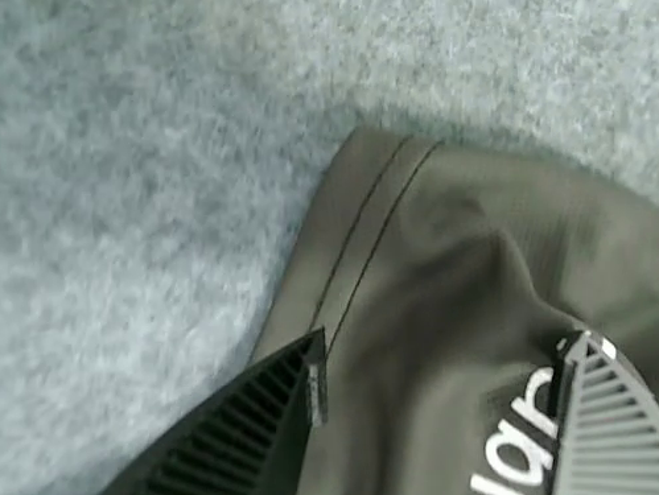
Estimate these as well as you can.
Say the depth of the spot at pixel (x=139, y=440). 15.2 centimeters
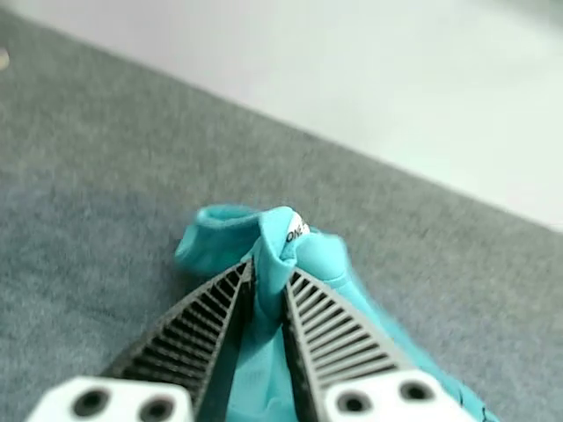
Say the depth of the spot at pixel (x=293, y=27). 40.2 centimeters
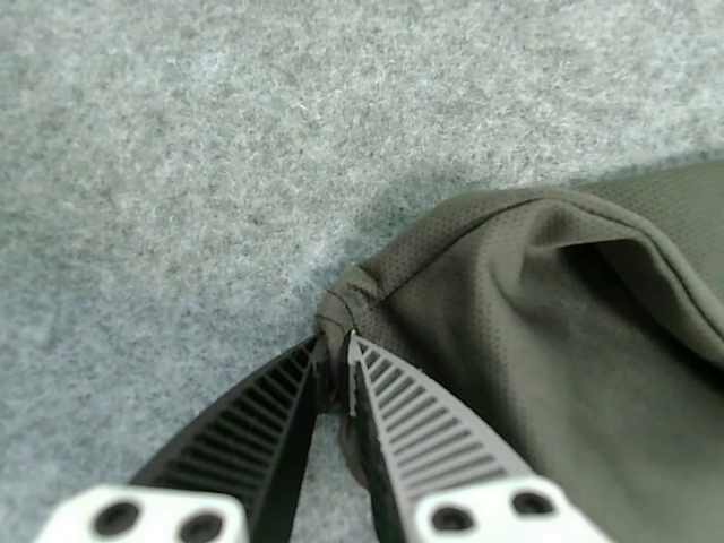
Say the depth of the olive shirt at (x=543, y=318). 14.4 centimeters
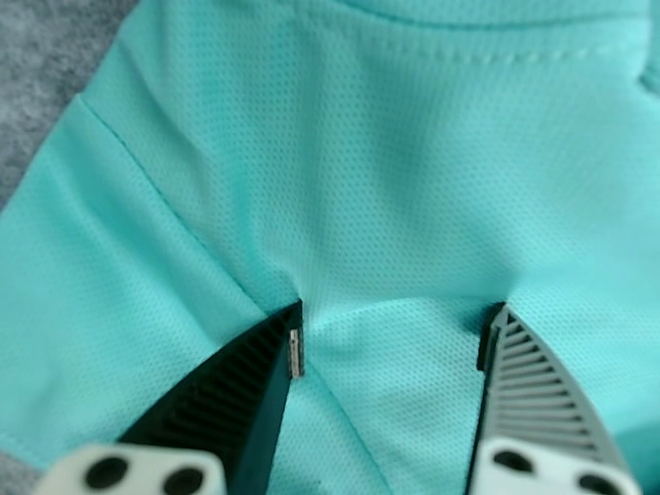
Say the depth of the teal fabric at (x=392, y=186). 10.8 centimeters
